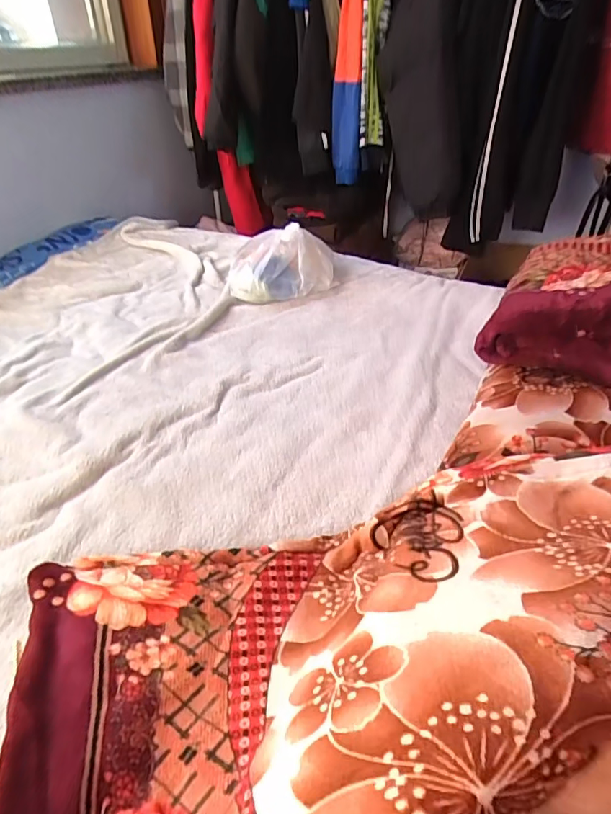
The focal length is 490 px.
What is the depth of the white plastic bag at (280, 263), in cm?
106.5
